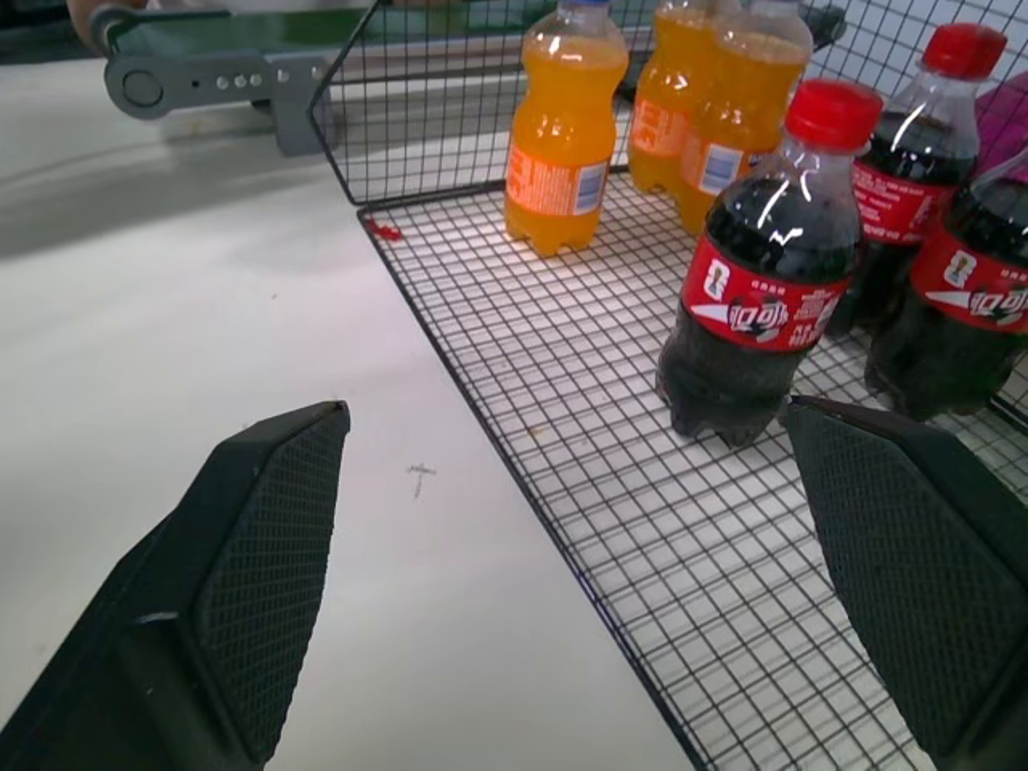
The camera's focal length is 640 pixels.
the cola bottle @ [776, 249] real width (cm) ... 5.8
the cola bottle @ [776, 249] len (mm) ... 145
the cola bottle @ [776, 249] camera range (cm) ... 23.5
